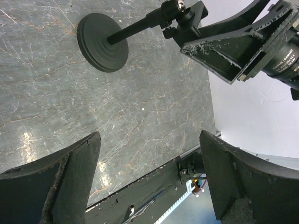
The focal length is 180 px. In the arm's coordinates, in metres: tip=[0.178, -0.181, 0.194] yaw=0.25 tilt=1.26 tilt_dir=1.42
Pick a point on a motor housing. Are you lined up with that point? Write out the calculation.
Motor housing: pixel (283, 55)
Going straight down, the gripper lands at: (51, 140)
Offset right in the image ~ 0.152 m
Offset up in the image ~ 0.102 m
Image right, in the arm's axes = (cos(yaw), sin(yaw)) = (cos(0.25), sin(0.25)) = (0.969, 0.247)
Image up, in the arm's axes = (-sin(yaw), cos(yaw)) = (-0.247, 0.969)
Move = offset right * image right + offset up * image up = 0.152 * (0.969, 0.247) + 0.102 * (-0.247, 0.969) = (0.122, 0.136) m
Goal = tip + move = (0.178, -0.181) + (0.122, 0.136) = (0.300, -0.045) m
Distance to move = sqrt(0.122**2 + 0.136**2) = 0.183 m
Lined up (within 0.02 m)? 0.183 >= 0.02, so no
